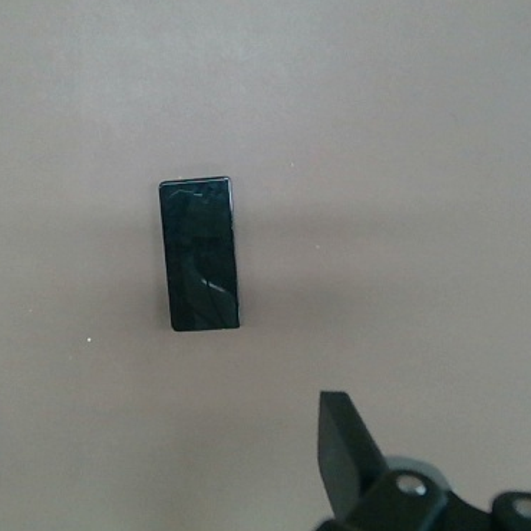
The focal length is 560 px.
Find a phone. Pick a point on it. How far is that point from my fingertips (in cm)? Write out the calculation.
Where the fingertips would meet: at (160, 403), depth ≈ 16.4 cm
Phone: at (198, 234), depth ≈ 56.3 cm
Forward = object depth - fingertip depth = 56.3 - 16.4 = 39.9 cm
Right of the fingertips ≈ 1.2 cm
Down from the fingertips ≈ -2.7 cm
Distance = √(forward² + right² + down²) = √(39.9² + 1.2² + (-2.7)²) = 40.0 cm
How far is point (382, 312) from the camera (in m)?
0.57
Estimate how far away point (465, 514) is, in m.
0.10
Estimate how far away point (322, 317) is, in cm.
57.7
